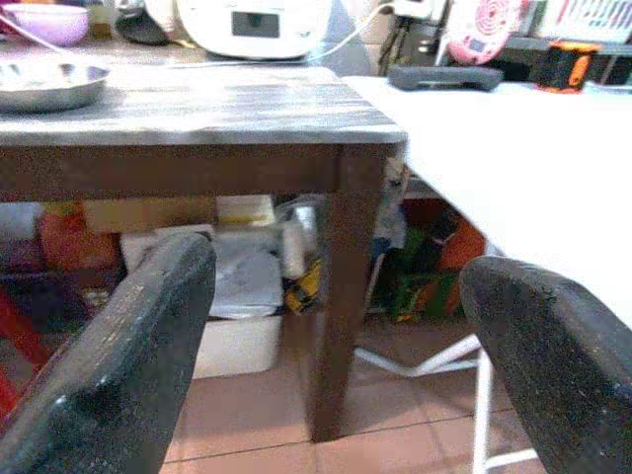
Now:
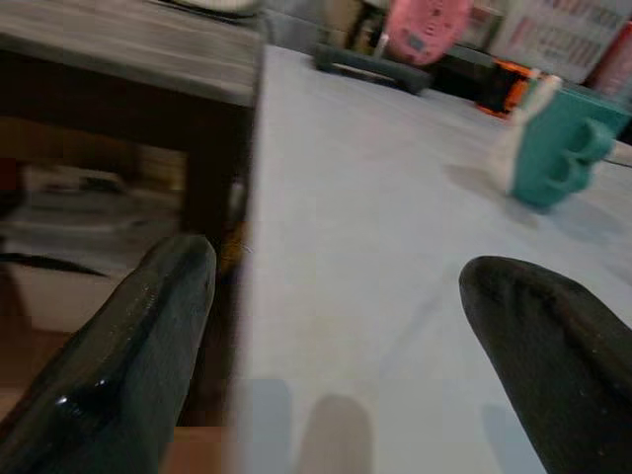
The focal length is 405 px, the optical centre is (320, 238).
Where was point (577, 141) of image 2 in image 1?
out of view
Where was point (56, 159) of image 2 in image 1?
[148, 222]
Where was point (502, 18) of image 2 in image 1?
[545, 2]
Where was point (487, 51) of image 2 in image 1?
[535, 35]
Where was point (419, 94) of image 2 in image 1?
[492, 89]
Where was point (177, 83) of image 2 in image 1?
[338, 137]
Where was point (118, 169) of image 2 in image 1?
[203, 219]
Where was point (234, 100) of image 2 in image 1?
[389, 139]
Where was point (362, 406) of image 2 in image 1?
out of view
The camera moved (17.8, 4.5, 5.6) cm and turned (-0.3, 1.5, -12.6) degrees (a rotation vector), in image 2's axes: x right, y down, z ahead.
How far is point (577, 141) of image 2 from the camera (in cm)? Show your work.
In image 1: out of view, so can't triangulate
Estimated depth ≈ 30.3 cm
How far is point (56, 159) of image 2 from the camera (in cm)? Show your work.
In image 1: (148, 222)
Lens distortion: small
Corrected for the turn = (148, 222) rotated by (0.3, -1.5, 12.6) degrees = (143, 181)
Parallax in x = 143 − 56 = 87 px
Pixels from centre = 143 − 320 = -177 px
Depth = (focal length × move right − pixels from centre × move ahead) / parallax = (405 × 17.8 − (-177) × 5.6) / 87 = (7209 − (-991.2)) / 87 = 8200.2 / 87 = 94.3 cm
